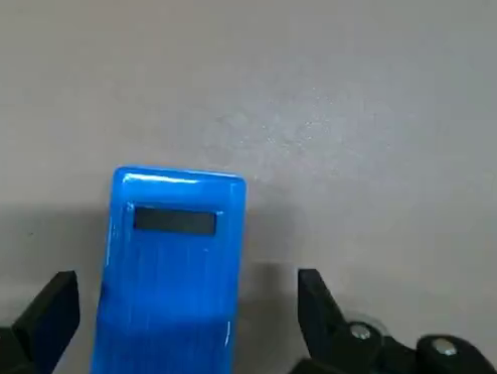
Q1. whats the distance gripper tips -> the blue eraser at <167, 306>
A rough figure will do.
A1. Roughly 2 cm

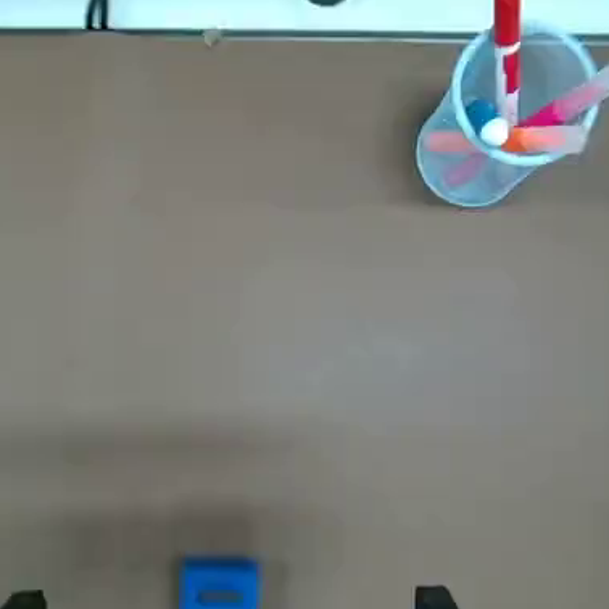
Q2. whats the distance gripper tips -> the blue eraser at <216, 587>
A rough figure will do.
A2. Roughly 28 cm

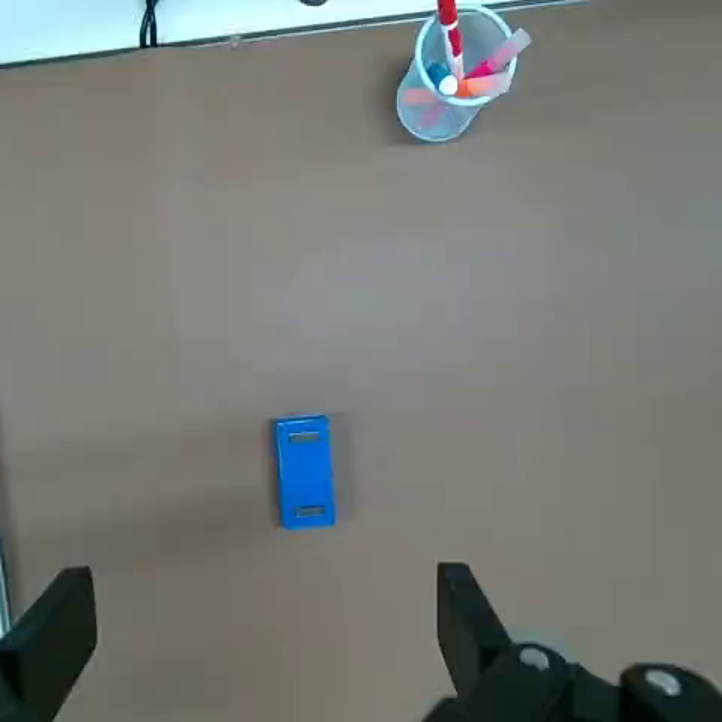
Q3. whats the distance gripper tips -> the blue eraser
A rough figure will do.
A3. Roughly 41 cm

